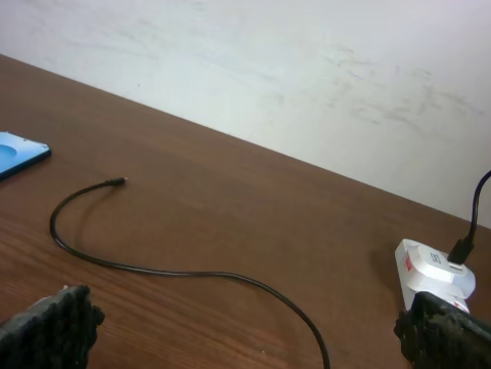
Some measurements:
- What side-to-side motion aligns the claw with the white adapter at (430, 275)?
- right by 18 centimeters
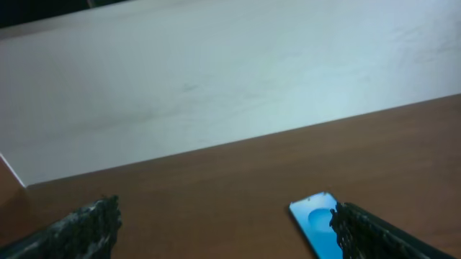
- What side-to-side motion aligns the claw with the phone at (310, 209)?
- right by 12 centimeters
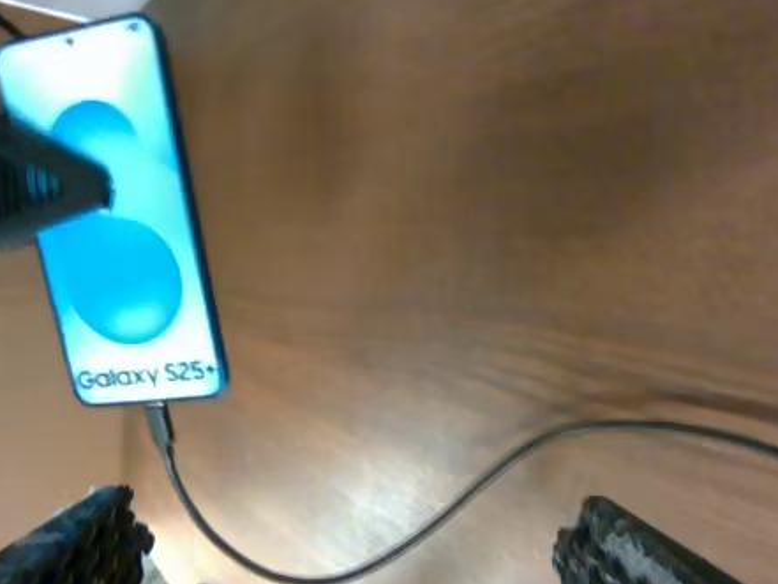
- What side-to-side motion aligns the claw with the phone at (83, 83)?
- left by 11 centimeters
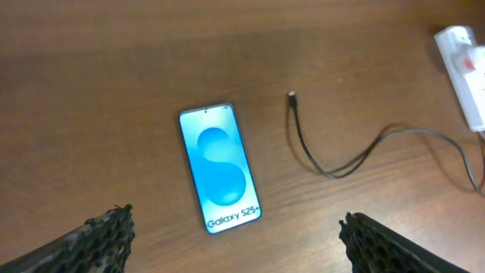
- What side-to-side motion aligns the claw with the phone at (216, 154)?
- left by 3 centimeters
